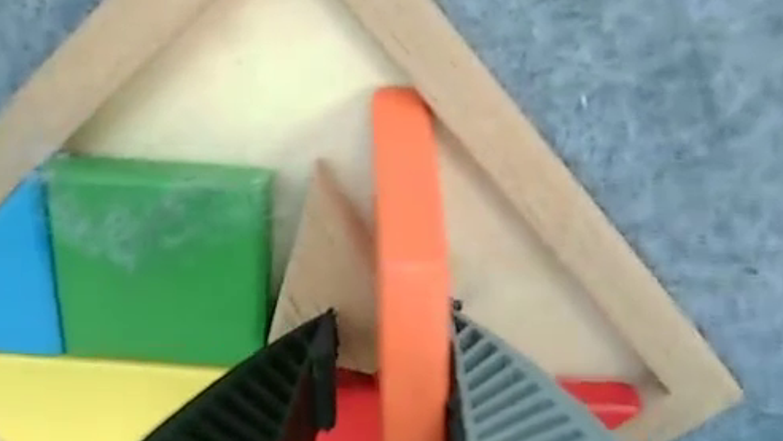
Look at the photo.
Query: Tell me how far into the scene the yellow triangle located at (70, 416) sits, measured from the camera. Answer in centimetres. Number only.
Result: 13.3
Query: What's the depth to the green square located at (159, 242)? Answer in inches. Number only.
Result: 4.6
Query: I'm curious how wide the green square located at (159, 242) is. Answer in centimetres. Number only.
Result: 3.6
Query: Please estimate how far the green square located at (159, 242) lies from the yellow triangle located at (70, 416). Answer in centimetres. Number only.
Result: 4.1
